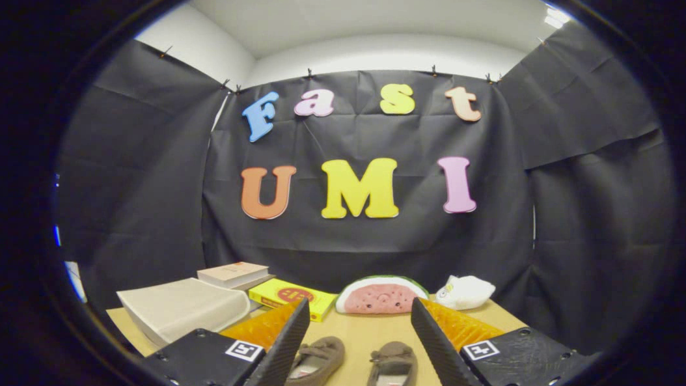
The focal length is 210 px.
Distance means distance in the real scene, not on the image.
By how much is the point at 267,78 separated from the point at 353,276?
168.4 cm

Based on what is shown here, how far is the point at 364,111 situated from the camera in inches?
41.39

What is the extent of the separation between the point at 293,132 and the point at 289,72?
0.697m

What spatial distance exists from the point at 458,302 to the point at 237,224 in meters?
1.088

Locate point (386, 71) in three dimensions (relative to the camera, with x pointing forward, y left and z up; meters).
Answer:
(1.072, -0.237, 0.869)

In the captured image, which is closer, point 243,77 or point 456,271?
point 456,271

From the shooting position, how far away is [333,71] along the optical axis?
1.202 m

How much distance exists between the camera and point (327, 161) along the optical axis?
1.039 m

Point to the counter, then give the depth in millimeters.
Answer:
(355, 332), 427 millimeters

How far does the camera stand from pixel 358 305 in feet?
1.795

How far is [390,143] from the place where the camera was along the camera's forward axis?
0.995 metres

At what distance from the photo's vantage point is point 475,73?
955 millimetres

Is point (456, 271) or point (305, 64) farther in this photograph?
point (305, 64)

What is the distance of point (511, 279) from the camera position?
68.3 cm

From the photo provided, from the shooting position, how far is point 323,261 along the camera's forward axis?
913mm

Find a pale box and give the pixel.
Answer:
[183, 308]

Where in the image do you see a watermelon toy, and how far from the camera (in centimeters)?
(380, 295), 55.0 centimeters

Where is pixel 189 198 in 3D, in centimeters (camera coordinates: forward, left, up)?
(99.8, 92.3, -2.0)

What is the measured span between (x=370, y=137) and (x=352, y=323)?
3.014 ft

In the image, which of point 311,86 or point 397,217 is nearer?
point 397,217
